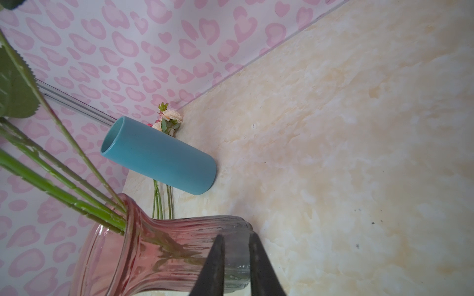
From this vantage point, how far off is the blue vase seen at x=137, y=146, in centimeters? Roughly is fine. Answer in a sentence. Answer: The distance between the lens and the blue vase seen at x=137, y=146 is 27 cm.
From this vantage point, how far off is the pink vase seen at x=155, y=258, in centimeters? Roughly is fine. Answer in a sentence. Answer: The distance between the lens and the pink vase seen at x=155, y=258 is 15 cm.
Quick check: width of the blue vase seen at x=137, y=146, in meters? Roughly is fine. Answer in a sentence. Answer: The blue vase seen at x=137, y=146 is approximately 0.08 m in width.
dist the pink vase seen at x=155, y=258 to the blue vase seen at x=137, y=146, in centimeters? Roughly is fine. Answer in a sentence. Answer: The Euclidean distance from the pink vase seen at x=155, y=258 to the blue vase seen at x=137, y=146 measures 18 cm.
